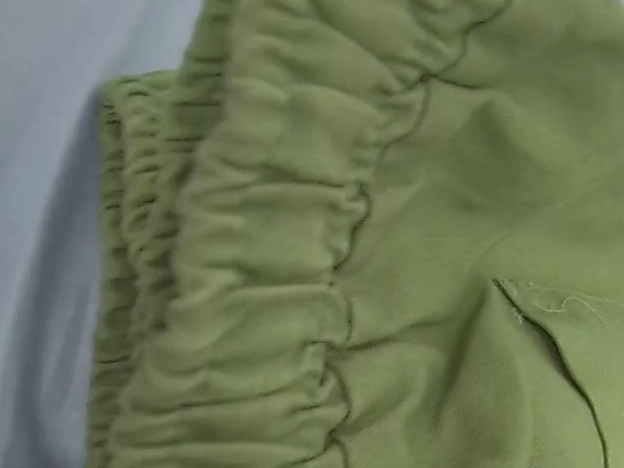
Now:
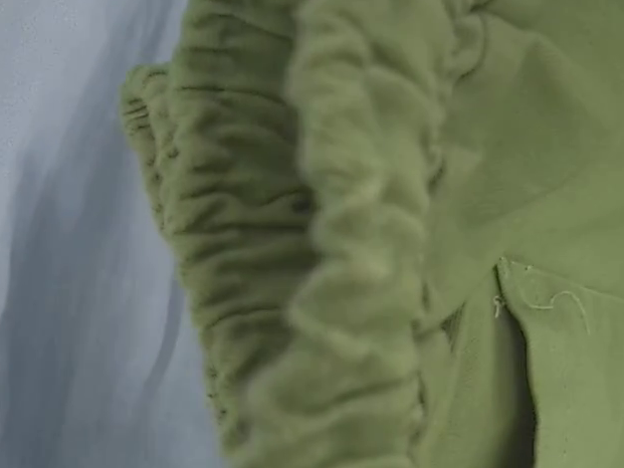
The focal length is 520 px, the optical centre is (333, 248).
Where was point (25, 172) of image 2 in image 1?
moved
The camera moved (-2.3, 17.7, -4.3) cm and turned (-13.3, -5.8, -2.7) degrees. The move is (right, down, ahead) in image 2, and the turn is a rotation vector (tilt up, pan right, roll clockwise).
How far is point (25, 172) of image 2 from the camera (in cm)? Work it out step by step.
Same point in image 1: it moved, so can't triangulate
Depth: about 9.0 cm
